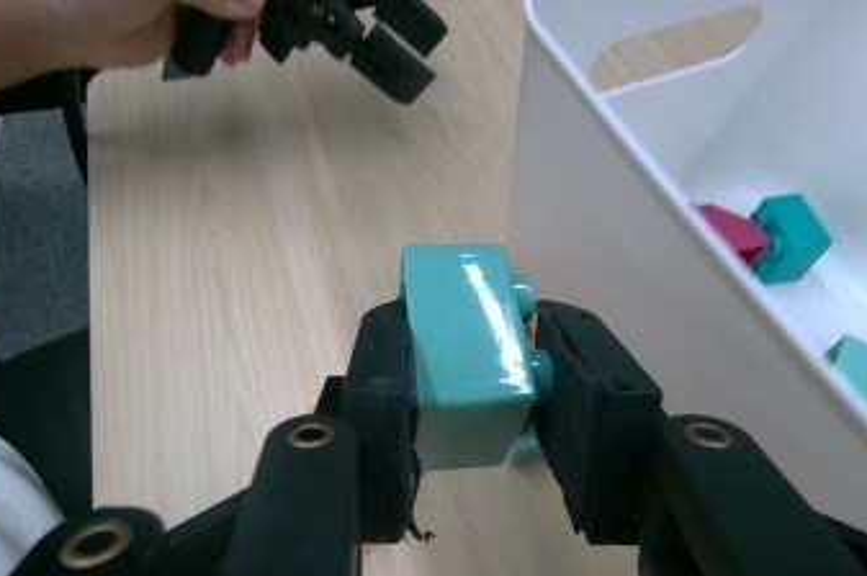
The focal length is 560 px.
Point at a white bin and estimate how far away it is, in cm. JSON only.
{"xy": [827, 117], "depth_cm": 26.0}
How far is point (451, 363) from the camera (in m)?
0.092
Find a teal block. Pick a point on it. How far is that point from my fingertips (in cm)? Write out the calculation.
Where the fingertips would meet: at (470, 340), depth ≈ 11.2 cm
Teal block: at (801, 240), depth ≈ 25.2 cm
Forward = object depth − fingertip depth = 25.2 − 11.2 = 14.0 cm
Right of the fingertips ≈ 16.2 cm
Down from the fingertips ≈ -3.7 cm
Total distance = √(forward² + right² + down²) = √(14.0² + 16.2² + (-3.7)²) = 21.7 cm
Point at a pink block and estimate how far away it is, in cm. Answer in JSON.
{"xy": [742, 235], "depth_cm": 25.7}
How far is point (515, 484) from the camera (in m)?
0.236
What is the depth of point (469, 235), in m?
0.311
